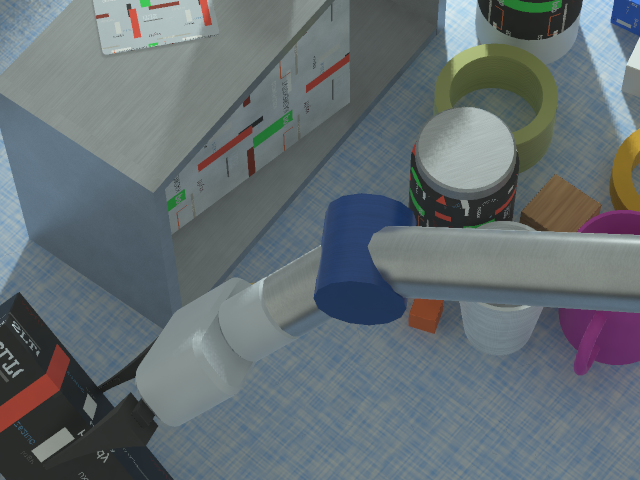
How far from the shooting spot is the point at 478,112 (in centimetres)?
164.8

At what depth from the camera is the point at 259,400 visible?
5.538ft

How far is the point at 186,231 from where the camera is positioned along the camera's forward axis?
1749mm

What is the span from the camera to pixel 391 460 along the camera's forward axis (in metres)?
1.66

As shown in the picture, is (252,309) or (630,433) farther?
(630,433)

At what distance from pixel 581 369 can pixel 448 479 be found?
0.430 feet

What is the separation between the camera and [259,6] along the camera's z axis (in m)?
1.60

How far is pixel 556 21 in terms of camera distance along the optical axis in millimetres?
1784

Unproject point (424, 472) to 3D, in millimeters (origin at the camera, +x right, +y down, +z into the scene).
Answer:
(79, 177, 1657)

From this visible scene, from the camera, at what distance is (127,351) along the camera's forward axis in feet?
5.61

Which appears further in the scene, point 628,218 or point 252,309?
point 628,218

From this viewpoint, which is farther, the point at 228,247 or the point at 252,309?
the point at 228,247

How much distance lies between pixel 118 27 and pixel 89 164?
0.11 m

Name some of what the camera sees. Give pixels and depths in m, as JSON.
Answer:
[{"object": "jar", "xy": [463, 170], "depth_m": 1.624}]

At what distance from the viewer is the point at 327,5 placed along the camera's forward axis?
5.269ft

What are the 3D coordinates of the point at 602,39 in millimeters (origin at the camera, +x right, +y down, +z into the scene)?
(240, -170, 1849)

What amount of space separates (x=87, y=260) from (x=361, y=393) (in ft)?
0.79

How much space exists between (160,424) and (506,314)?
0.925 ft
